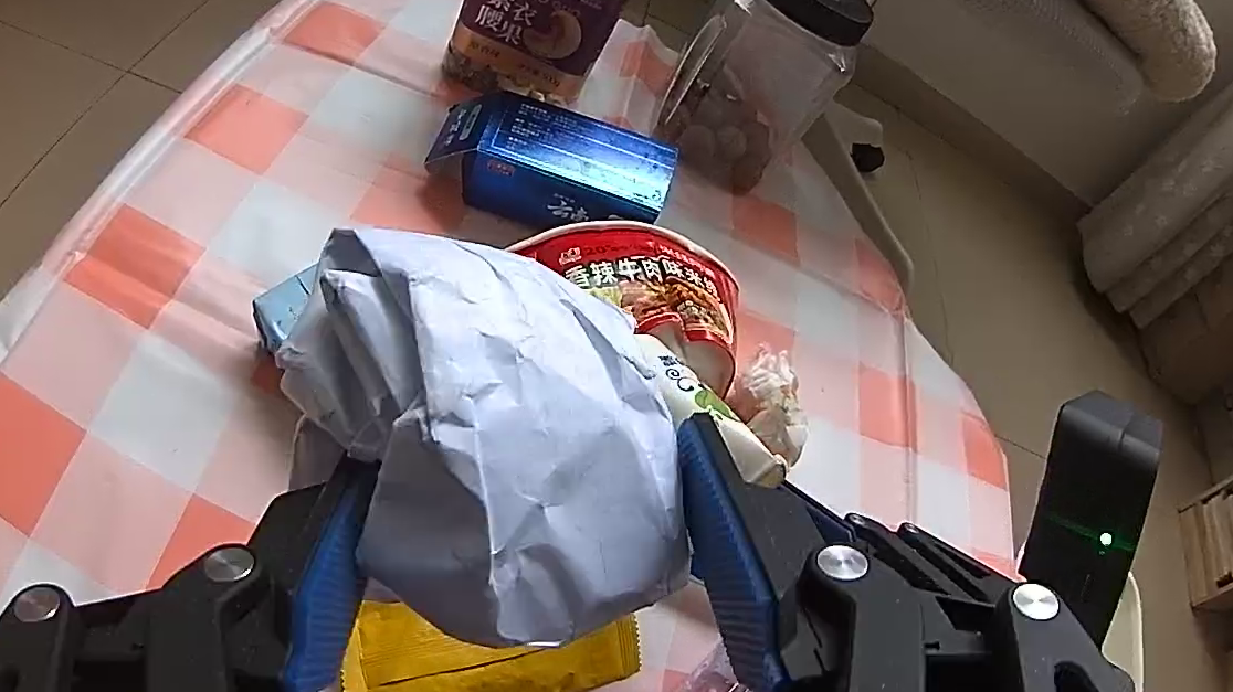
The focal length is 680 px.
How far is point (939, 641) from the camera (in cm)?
6.4
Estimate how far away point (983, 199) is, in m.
1.225
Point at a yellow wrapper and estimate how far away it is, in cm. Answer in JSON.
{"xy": [412, 683], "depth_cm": 22.0}
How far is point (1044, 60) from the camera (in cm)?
46.9
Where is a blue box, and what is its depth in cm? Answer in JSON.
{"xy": [540, 166], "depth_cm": 36.4}
